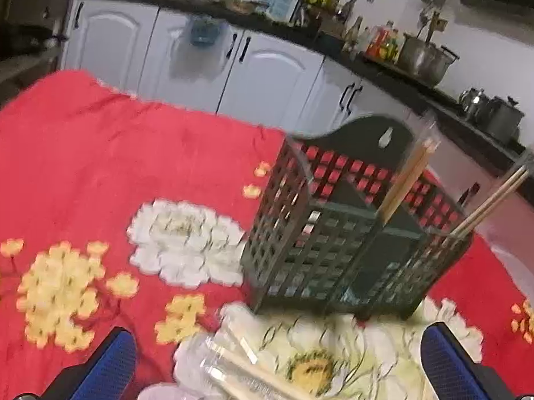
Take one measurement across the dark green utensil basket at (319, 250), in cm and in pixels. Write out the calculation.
Actual span: about 16.6 cm
Opposite edges: (352, 313), (365, 117)
Apparent span = sqrt((365 - 352)^2 + (313 - 117)^2) = 196 px
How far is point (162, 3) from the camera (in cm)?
125.2
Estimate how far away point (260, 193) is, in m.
0.402
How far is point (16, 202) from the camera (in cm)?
24.8
